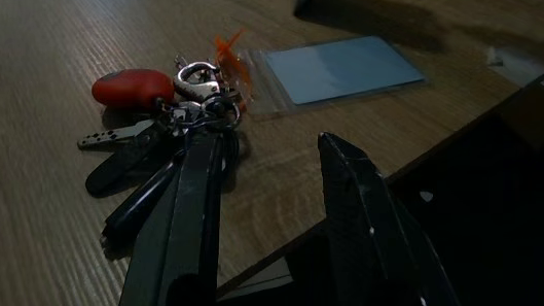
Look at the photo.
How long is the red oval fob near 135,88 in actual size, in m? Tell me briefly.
The actual length of the red oval fob near 135,88 is close to 0.044 m.
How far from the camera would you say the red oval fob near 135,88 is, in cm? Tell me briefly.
The depth of the red oval fob near 135,88 is 21.5 cm.
